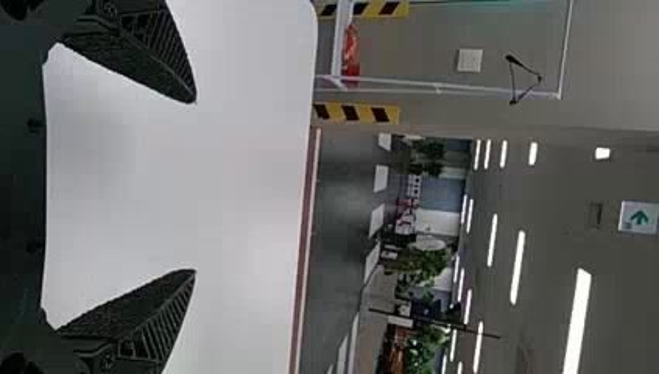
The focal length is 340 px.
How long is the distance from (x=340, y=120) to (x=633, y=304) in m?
2.796

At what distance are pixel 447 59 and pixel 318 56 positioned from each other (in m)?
0.785

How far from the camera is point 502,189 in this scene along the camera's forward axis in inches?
310.91

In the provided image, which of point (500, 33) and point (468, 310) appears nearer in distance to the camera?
point (500, 33)

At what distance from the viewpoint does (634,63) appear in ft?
5.482

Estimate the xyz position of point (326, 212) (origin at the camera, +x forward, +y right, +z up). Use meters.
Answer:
(3.773, -0.036, -0.286)

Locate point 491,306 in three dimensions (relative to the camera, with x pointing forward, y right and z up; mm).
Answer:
(7630, 3674, -2708)

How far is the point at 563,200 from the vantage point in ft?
14.216

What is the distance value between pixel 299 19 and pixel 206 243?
0.365m

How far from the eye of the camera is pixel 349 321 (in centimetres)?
572.6

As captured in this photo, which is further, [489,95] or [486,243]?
[486,243]

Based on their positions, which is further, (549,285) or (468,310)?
(468,310)

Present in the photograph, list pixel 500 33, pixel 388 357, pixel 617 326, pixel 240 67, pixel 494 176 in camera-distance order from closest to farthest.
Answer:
pixel 240 67, pixel 500 33, pixel 617 326, pixel 494 176, pixel 388 357

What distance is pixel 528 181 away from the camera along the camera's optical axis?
5.875m

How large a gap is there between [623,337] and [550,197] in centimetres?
237.3

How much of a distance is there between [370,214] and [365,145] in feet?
5.495

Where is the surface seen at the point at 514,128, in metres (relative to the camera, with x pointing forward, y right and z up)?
(1.932, 1.066, 0.337)

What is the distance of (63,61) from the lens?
213 mm

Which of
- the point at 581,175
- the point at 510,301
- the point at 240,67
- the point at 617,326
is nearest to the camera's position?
the point at 240,67

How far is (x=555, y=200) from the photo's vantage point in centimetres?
457.2

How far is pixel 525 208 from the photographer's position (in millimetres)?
5929

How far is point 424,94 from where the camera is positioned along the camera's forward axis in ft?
6.385

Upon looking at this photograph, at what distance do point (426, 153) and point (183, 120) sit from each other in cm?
1303.6
